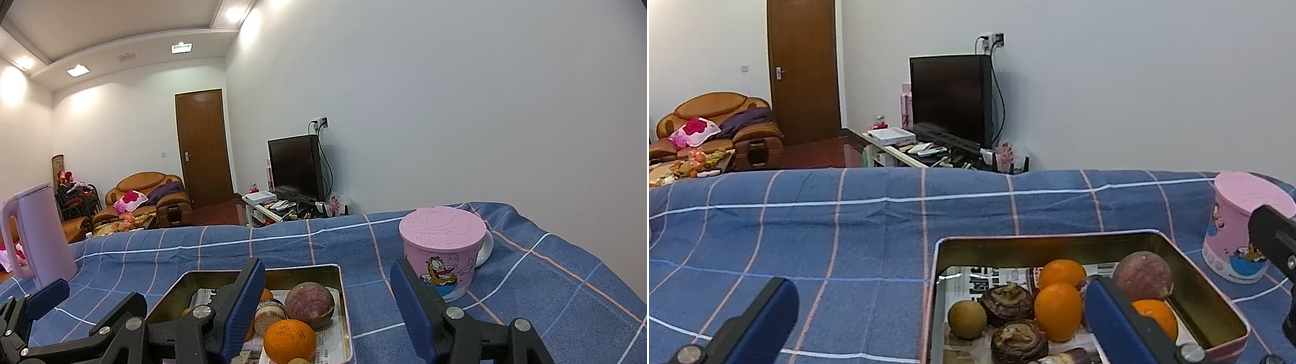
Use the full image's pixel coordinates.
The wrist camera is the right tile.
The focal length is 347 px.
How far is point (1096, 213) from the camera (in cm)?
33.2
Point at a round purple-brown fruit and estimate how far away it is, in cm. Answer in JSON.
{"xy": [1143, 275], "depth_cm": 21.4}
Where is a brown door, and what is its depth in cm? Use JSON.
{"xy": [803, 61], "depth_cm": 391.1}
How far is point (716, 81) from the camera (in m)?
3.39
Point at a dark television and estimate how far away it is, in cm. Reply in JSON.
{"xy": [950, 101], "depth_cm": 181.3}
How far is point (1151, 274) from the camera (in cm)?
21.2
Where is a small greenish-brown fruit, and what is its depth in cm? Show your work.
Pixel: (967, 319)
Edge pixels: (947, 320), (987, 320)
Size in the image = 987 - 947 = 40 px
True size ≈ 2.7 cm
Depth = focal length × true size / size in the image = 347 × 2.7 / 40 = 23.4 cm
